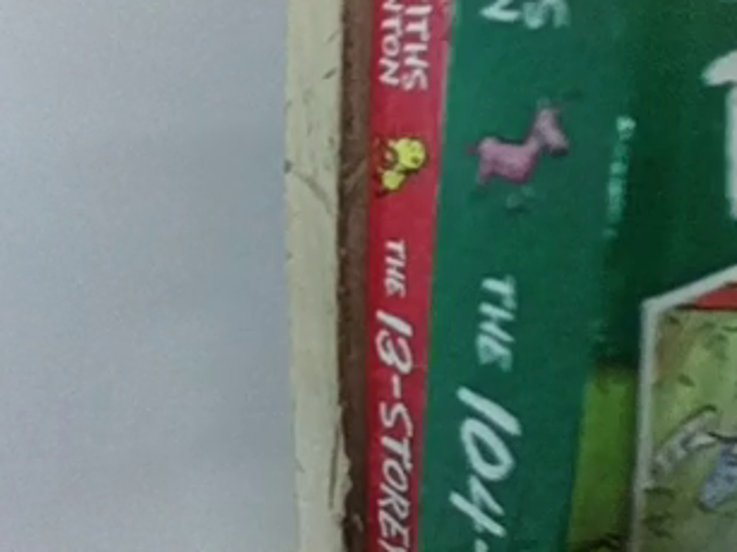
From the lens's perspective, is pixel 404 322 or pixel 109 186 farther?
pixel 109 186

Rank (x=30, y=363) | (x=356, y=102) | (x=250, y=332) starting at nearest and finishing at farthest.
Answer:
1. (x=356, y=102)
2. (x=30, y=363)
3. (x=250, y=332)

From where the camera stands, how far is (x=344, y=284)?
11.9cm

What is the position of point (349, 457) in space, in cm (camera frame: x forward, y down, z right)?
(12.6, 2.8, -0.3)

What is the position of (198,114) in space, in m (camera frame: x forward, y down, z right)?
(0.328, -0.065, -0.070)

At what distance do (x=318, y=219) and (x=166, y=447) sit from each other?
26.4cm

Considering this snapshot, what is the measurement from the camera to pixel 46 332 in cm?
30.9

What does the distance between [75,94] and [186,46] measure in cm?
5.0

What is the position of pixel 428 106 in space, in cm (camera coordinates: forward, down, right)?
(10.3, -2.1, 0.7)

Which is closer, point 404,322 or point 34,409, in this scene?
point 404,322

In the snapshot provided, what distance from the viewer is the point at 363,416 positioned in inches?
4.90

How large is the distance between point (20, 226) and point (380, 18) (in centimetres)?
22.9

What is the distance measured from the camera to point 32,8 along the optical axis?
275mm

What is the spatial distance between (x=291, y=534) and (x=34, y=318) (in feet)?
0.592

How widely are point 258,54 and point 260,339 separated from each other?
4.98 inches

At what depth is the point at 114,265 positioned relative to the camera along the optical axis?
321 millimetres

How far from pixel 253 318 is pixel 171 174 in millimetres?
78

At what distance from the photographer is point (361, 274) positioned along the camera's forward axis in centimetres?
11.8

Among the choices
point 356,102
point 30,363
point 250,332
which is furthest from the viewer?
point 250,332

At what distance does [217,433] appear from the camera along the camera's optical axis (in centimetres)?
37.0

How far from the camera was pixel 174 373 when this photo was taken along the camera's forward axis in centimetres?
34.9

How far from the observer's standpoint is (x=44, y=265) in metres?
0.302
